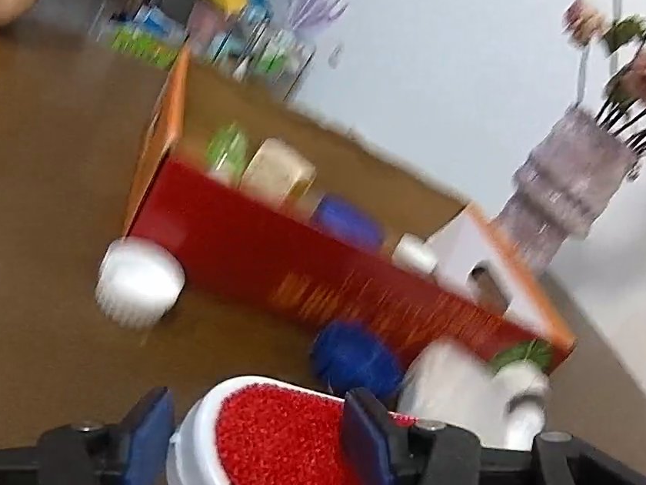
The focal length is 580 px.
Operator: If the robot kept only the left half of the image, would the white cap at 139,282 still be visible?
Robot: yes
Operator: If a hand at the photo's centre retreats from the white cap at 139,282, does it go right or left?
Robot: right
